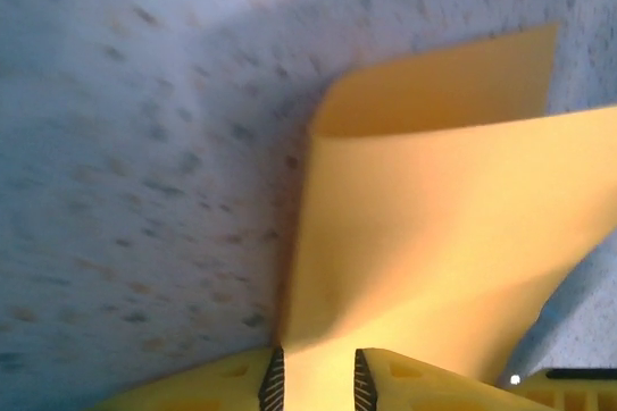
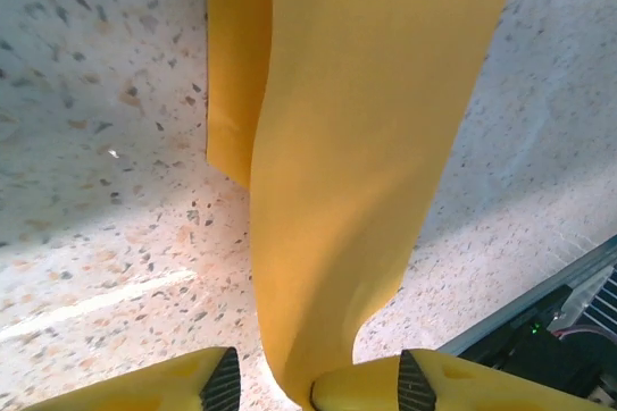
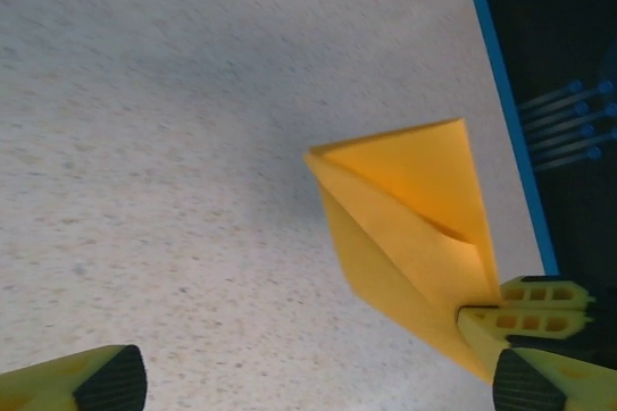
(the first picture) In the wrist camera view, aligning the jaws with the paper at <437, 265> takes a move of 30 mm to the right and 8 mm up.
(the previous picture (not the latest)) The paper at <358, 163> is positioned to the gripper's right.
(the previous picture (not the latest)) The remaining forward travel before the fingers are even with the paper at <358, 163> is 62 mm.
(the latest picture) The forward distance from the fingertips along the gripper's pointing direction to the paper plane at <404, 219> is 138 mm.
